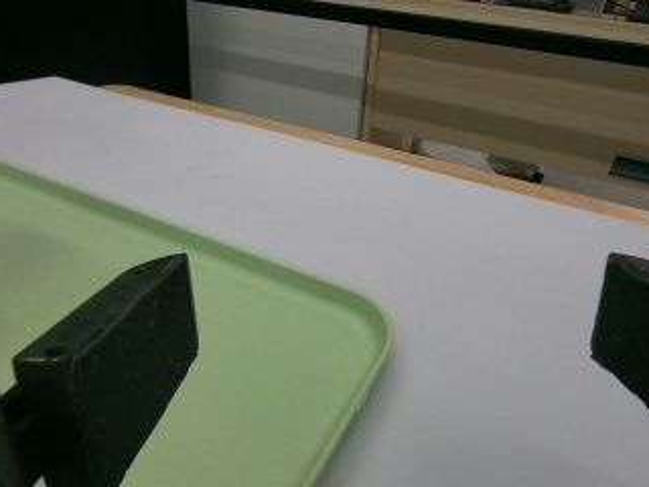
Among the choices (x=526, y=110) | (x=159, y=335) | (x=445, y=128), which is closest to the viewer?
(x=159, y=335)

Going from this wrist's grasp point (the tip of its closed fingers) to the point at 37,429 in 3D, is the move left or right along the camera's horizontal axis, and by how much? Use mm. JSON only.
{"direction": "left", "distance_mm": 53}

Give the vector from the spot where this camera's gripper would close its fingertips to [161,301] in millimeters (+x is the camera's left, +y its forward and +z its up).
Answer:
(44, -35, -3)

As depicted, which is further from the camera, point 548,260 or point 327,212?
point 327,212

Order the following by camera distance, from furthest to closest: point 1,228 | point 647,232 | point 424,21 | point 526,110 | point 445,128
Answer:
point 445,128 > point 526,110 > point 424,21 > point 647,232 > point 1,228

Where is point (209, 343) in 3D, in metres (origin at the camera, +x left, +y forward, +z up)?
(0.054, 0.213, -0.048)

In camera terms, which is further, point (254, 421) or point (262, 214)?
point (262, 214)

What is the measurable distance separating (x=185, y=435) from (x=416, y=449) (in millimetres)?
89

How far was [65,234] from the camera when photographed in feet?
0.944

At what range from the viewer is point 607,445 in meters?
0.172

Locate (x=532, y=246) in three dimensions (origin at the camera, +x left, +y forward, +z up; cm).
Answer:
(-15.1, 30.8, -0.2)

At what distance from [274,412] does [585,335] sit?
0.556ft

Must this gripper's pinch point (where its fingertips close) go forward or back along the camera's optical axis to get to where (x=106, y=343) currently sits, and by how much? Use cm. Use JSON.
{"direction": "back", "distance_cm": 4.9}

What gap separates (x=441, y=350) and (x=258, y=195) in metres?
0.199

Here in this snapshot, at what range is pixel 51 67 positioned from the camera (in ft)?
3.559

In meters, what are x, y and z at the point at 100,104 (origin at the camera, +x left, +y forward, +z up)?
(0.265, 0.542, 0.165)

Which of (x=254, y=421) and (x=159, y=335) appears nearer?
(x=159, y=335)

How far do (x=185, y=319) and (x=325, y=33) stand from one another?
1.487 metres

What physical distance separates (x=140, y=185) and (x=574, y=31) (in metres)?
1.008

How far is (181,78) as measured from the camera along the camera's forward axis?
1.479 m

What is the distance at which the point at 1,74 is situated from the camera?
3.304 feet

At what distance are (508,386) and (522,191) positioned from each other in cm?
28.8

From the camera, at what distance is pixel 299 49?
1.479 metres

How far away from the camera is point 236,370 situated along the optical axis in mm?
200

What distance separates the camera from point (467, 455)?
0.549 feet

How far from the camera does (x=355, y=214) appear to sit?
1.104 feet

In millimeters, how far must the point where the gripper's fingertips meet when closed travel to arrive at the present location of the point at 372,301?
119
